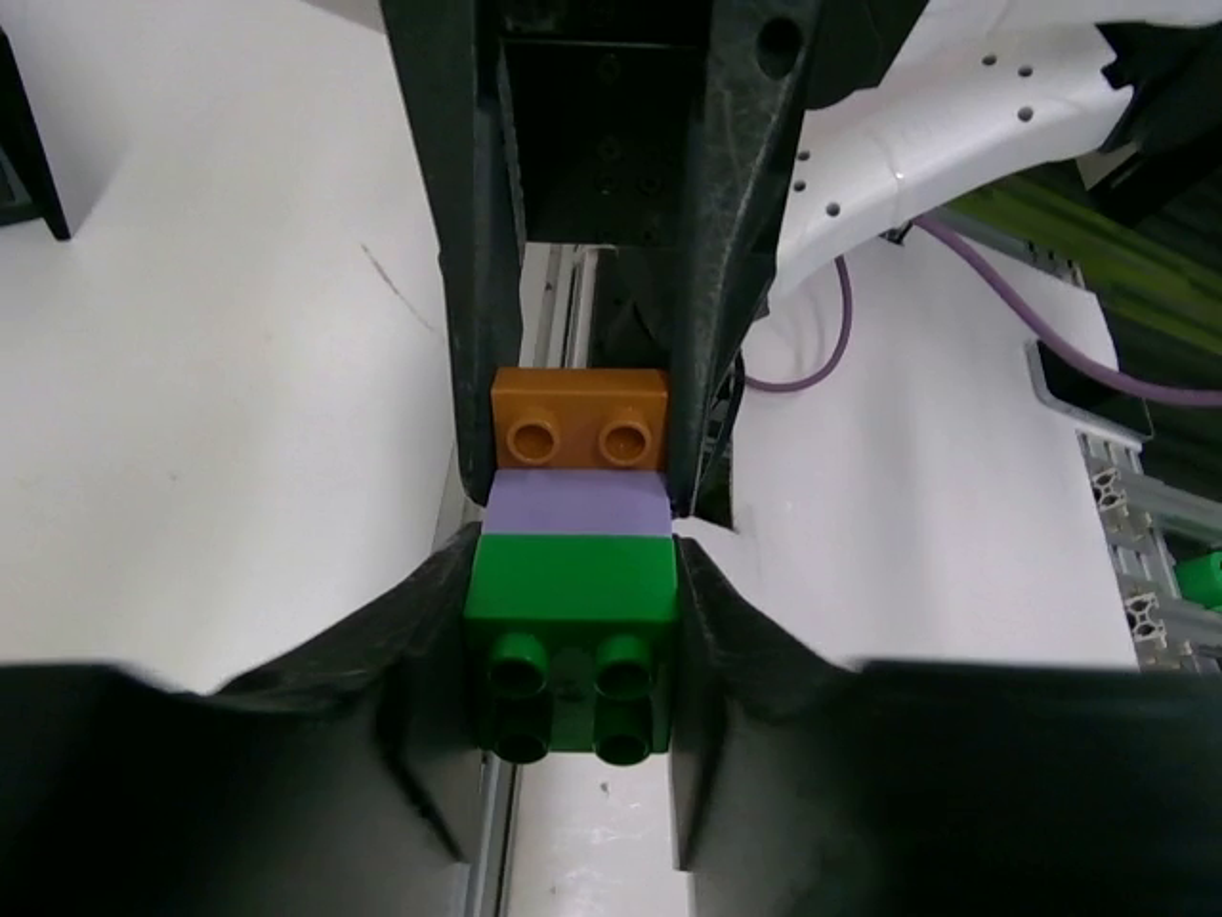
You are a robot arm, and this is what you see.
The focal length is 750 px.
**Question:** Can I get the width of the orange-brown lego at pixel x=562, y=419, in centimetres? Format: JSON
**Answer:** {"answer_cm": 1.8}

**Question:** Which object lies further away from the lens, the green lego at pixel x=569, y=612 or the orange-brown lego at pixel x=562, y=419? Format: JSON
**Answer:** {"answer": "orange-brown lego"}

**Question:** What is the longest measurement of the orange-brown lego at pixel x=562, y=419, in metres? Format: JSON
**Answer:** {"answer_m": 0.031}

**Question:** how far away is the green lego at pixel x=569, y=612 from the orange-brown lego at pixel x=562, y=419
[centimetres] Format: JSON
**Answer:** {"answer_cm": 4.0}

